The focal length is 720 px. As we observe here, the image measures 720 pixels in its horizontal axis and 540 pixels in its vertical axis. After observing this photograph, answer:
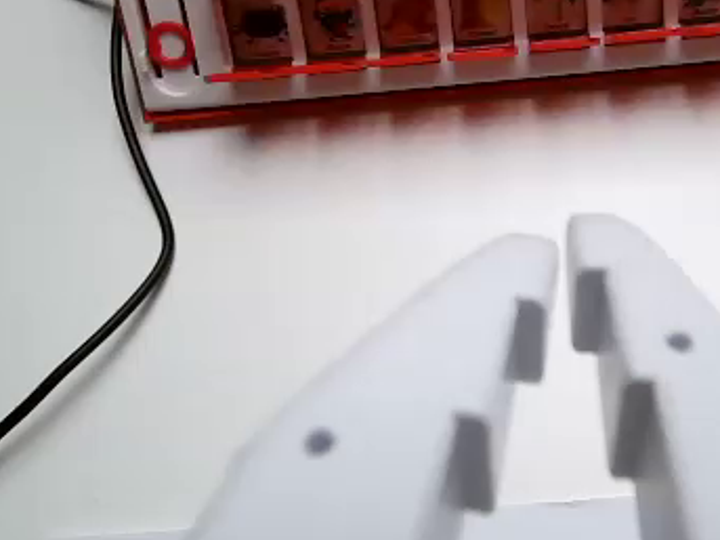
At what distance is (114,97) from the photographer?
13.22 inches

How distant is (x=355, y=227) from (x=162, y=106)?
10.1cm

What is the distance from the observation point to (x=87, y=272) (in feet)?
1.009

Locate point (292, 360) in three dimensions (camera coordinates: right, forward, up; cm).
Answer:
(-2.3, 27.4, -3.2)

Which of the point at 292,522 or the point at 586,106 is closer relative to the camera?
the point at 292,522

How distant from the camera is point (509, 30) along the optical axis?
0.286 metres

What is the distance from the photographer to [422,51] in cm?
29.4

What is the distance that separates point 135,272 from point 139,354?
0.111 feet

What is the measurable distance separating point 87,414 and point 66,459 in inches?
0.58

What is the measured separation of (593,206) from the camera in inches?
10.65

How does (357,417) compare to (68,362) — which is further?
(68,362)

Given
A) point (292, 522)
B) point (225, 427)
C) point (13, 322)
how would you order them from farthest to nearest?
point (13, 322) → point (225, 427) → point (292, 522)

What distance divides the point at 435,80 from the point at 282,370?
0.423ft

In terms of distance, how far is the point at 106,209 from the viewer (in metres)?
0.318

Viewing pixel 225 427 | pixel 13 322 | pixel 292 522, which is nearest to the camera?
pixel 292 522

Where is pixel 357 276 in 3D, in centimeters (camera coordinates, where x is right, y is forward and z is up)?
(-0.1, 28.1, -0.2)

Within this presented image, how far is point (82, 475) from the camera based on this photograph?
275 millimetres

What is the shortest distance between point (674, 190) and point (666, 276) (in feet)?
0.652

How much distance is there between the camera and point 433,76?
0.295 metres

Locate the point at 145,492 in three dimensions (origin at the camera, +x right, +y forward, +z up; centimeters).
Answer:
(-6.8, 26.7, -7.1)

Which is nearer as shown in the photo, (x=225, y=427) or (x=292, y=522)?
(x=292, y=522)

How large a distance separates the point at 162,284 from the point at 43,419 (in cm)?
5.8

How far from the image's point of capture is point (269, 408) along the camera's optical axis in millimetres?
270
